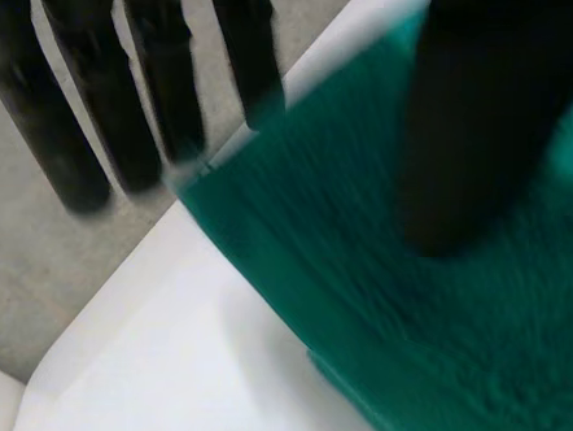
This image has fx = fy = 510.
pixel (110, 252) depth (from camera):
53.5 centimeters.
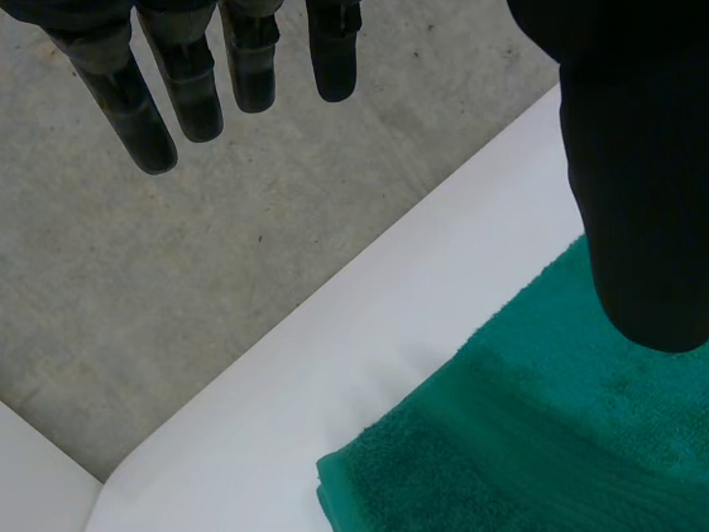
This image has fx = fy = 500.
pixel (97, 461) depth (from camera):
61.5 centimeters.
